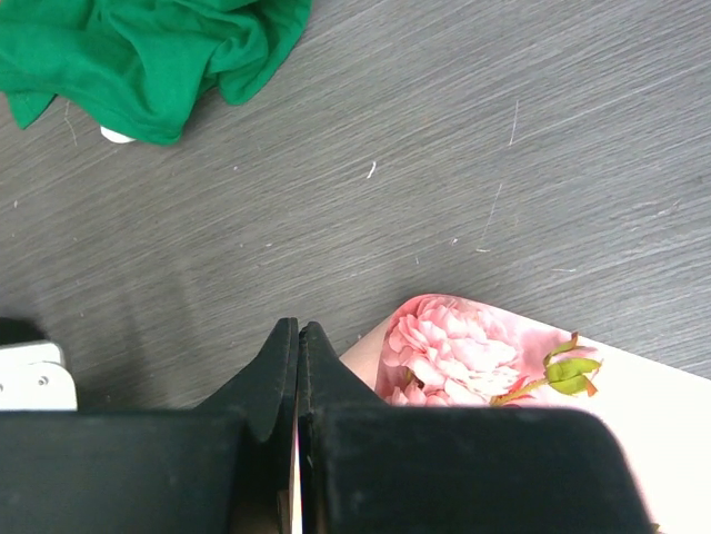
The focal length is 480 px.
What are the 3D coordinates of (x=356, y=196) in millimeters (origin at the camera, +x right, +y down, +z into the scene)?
(0, -47, 327)

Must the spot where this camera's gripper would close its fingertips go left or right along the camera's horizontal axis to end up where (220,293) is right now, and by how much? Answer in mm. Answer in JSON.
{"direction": "left", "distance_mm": 80}

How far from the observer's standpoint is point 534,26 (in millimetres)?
309

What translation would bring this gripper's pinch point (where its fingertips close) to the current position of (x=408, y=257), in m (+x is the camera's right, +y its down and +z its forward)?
(0.052, -0.026, 0.168)

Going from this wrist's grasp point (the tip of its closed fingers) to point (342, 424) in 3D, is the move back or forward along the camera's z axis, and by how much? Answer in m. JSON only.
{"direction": "back", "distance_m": 0.113}

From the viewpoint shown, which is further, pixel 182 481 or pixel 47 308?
pixel 47 308

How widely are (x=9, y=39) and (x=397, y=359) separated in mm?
370

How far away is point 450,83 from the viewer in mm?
318

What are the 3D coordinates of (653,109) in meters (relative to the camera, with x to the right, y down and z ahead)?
(0.169, -0.090, 0.292)

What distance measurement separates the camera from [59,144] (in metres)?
0.384

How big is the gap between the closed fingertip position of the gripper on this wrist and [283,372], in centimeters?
5.1

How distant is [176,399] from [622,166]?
33.2 centimetres

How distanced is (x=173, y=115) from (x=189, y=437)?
1.044ft

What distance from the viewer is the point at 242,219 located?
343 mm

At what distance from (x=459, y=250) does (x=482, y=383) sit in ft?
0.293

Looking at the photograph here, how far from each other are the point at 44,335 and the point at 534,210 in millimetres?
385

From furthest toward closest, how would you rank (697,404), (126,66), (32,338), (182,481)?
(32,338)
(126,66)
(697,404)
(182,481)

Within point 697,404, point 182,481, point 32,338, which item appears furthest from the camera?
point 32,338

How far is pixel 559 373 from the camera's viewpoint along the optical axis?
26.0 centimetres

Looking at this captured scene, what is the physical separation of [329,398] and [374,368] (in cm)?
17.8

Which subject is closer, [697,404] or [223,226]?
[697,404]

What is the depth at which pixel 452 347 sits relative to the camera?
255 mm

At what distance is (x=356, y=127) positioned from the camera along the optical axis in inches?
12.98

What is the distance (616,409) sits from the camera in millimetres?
286

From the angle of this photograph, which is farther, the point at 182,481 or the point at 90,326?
the point at 90,326

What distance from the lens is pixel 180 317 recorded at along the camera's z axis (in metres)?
0.349

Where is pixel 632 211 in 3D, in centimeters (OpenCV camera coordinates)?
(15.8, -3.1, 29.1)
